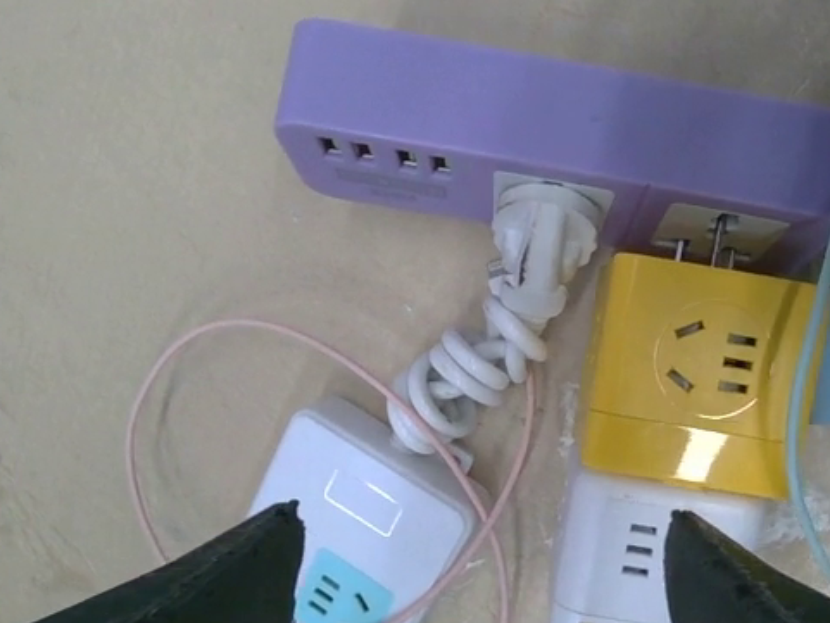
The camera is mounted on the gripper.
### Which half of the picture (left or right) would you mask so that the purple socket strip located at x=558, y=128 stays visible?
left

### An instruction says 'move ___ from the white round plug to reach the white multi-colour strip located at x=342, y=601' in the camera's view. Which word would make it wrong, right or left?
right

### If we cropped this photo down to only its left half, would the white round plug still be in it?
no

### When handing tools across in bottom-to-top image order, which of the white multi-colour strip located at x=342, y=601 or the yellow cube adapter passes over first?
the white multi-colour strip

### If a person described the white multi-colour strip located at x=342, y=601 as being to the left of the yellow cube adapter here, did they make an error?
no

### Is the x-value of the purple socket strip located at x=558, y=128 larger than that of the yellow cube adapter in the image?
no

